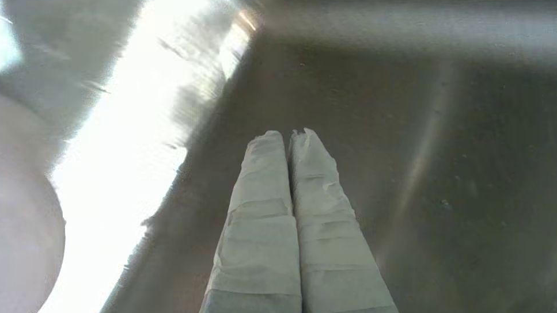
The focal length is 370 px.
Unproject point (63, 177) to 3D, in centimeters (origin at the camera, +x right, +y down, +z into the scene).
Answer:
(-11.4, 1.1, 18.7)

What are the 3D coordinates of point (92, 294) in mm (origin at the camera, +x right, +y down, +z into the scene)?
(-110, 81, 207)

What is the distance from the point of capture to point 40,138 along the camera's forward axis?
0.18 metres

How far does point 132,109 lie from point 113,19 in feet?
0.16

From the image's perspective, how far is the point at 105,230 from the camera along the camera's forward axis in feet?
0.68

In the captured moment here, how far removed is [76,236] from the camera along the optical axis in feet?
0.64

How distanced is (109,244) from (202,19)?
14.3cm

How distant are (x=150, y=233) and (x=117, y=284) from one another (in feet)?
0.12

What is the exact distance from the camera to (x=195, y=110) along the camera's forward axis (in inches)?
8.94

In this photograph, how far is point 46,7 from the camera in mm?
164

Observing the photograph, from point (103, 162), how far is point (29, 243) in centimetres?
5.6

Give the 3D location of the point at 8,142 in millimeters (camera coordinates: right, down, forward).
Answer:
(-130, -7, 167)

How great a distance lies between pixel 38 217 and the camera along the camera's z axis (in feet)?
0.59

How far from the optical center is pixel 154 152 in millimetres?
217

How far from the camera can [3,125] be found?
0.541 ft

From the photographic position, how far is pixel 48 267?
189 mm

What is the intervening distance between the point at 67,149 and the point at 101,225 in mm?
47

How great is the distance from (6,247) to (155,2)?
5.82 inches
